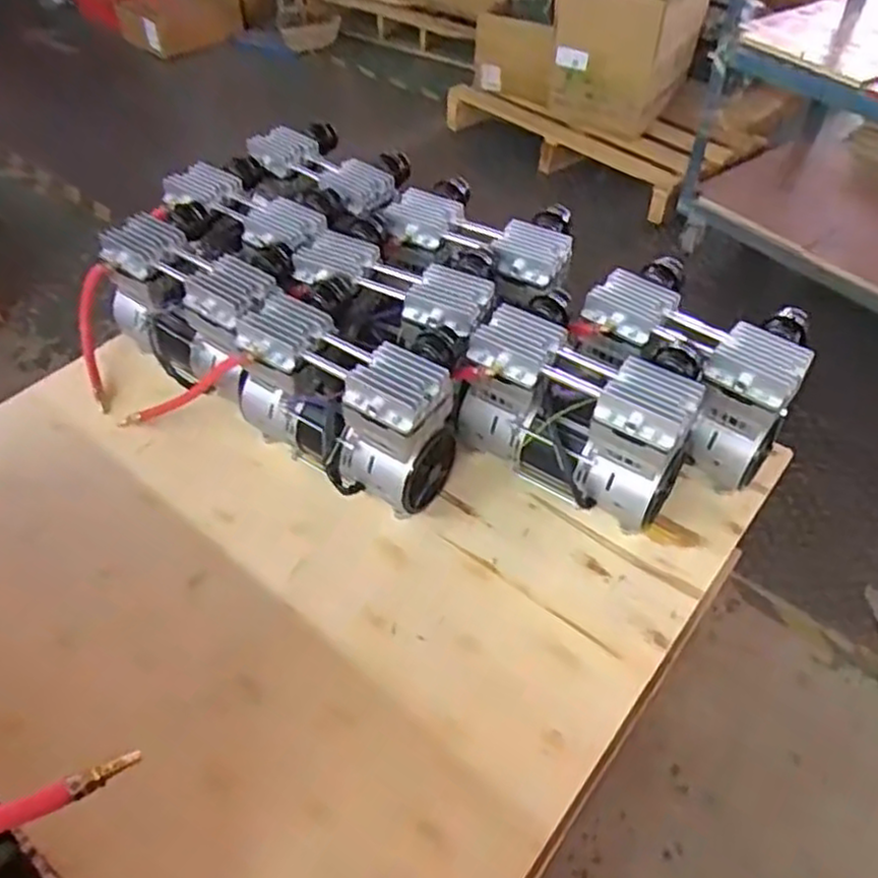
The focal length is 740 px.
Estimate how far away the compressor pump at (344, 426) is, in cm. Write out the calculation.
Endpoints: (236, 344), (455, 445)
Physical span ~ 33.3 cm
Span in the image = sqrt((455 - 236)**2 + (445 - 344)**2) = 241 px
Distance from the camera = focal length * physical span / span in the image = 740 * 33.3 / 241 = 102.2 cm
